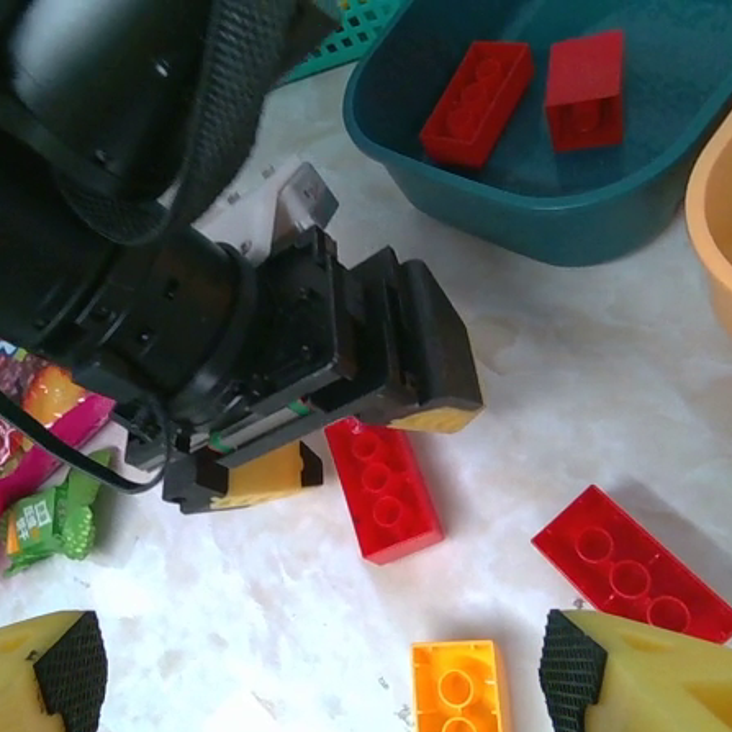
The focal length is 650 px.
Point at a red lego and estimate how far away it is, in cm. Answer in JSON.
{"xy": [382, 487], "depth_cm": 27.6}
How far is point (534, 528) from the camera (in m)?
0.26
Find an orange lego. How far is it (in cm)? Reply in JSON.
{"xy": [460, 713], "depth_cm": 23.0}
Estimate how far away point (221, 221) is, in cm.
24.0
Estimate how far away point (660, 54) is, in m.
0.32
